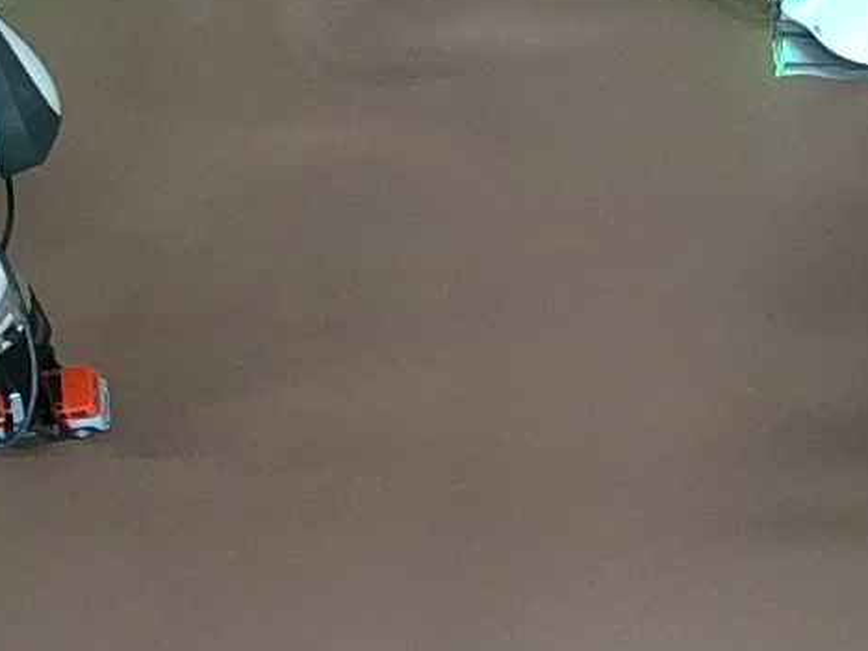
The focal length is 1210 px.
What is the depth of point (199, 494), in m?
1.103
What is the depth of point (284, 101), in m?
1.220
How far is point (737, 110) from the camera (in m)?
1.227
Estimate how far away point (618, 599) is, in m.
1.070
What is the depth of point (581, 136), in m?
1.214
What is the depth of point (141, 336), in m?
1.151
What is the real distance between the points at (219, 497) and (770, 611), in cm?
50.1
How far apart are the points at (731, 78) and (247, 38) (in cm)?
49.8
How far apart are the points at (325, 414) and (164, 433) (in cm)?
15.0
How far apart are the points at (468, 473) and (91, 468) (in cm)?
34.5
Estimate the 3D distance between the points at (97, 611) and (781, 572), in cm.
60.8
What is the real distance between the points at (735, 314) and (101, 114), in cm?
66.1
